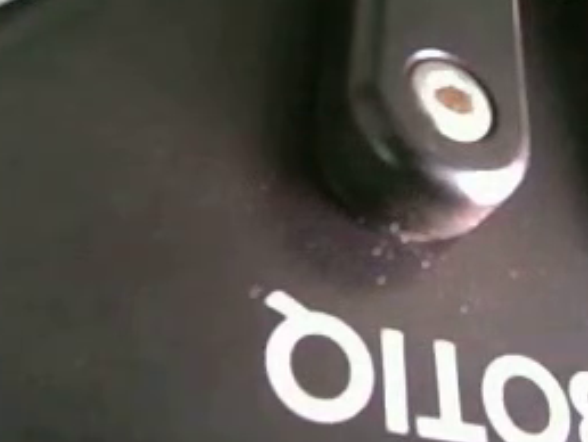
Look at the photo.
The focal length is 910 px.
lens-to-spot at (131, 58) distance - 3.0 inches
the spot at (361, 367) depth - 2.7 inches
depth to the spot at (527, 436) - 2.8 inches
camera depth of the spot at (513, 183) - 3.0 inches
3D distance between the spot at (17, 151) and the spot at (192, 5) - 0.9 inches
point-to-point distance the spot at (131, 58)–the spot at (393, 317) - 1.2 inches
straight-line distance the spot at (527, 436) to the spot at (513, 183) - 0.8 inches
